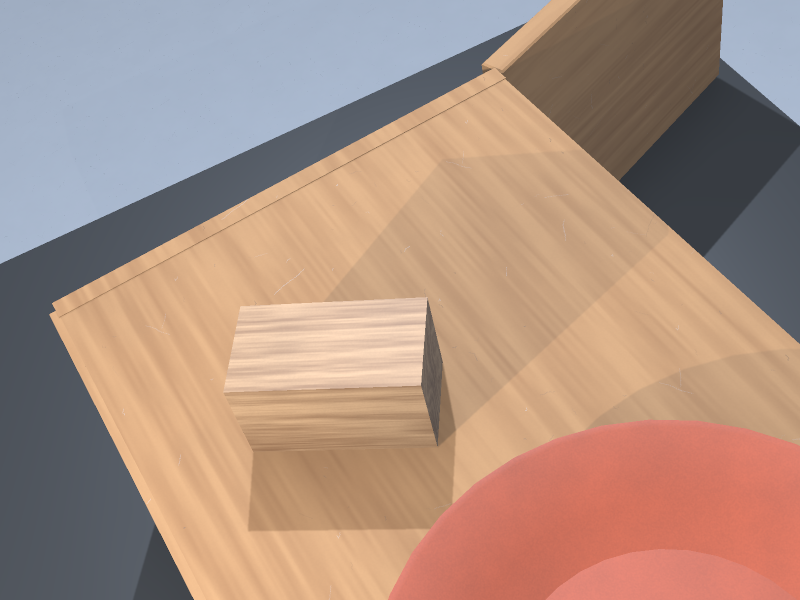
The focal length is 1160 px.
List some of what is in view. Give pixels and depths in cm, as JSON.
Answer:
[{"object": "block", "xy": [336, 375], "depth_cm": 44.0}]

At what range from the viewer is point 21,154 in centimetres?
220.7

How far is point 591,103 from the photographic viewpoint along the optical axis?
0.689m

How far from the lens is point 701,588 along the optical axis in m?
0.405

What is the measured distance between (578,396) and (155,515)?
0.581 feet

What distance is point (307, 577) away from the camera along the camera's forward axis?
438 mm

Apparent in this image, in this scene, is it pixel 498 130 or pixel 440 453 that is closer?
pixel 440 453

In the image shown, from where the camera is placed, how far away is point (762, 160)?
29.91 inches

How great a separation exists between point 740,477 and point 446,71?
51.7 centimetres

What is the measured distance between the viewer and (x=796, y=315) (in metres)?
0.679

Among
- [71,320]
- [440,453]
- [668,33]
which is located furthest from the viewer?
[668,33]

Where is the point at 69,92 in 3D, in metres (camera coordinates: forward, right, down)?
(2.302, -0.657, -0.413)

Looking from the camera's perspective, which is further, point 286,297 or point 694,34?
point 694,34

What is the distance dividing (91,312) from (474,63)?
0.425 meters

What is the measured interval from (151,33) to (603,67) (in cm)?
185.9

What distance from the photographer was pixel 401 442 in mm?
463

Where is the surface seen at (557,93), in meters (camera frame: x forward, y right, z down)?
(0.653, 0.089, -0.116)

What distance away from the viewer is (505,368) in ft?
1.584
